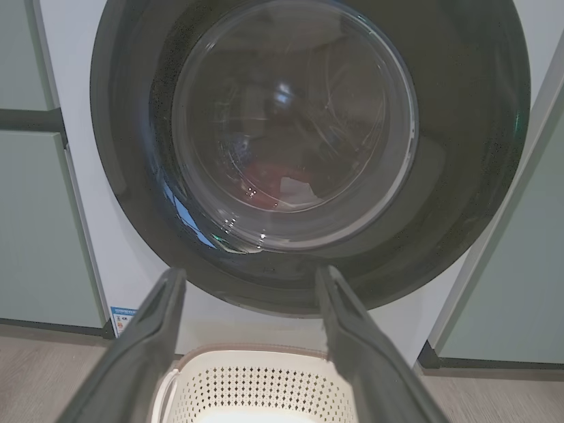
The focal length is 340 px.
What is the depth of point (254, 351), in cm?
56.6
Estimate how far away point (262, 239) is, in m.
0.518
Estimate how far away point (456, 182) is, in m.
0.403
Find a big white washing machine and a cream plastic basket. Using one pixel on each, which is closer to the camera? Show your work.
Big white washing machine: at (242, 121), depth ~ 45.5 cm
Cream plastic basket: at (245, 394), depth ~ 60.4 cm
Depths: 45.5 < 60.4
Closer: big white washing machine
